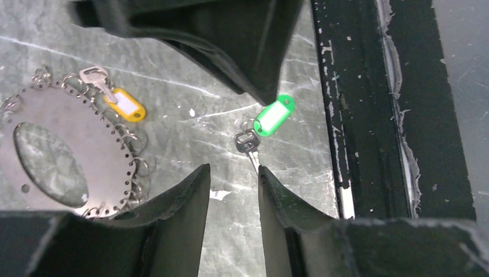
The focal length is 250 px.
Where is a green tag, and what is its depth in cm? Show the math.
Pixel: (277, 112)
Endpoints: (258, 132), (290, 97)
Apparent span = sqrt((290 - 258)^2 + (132 - 97)^2) = 47 px
Actual span: about 4.8 cm
Depth = focal length * actual span / apparent span = 250 * 4.8 / 47 = 25.5 cm
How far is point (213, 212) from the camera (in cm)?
24.6
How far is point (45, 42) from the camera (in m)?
0.28
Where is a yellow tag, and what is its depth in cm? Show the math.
Pixel: (128, 107)
Endpoints: (118, 113), (132, 97)
Apparent span = sqrt((132 - 118)^2 + (113 - 97)^2) = 21 px
Actual span: about 2.2 cm
Depth = focal length * actual span / apparent span = 250 * 2.2 / 21 = 26.2 cm
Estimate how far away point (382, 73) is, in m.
0.24
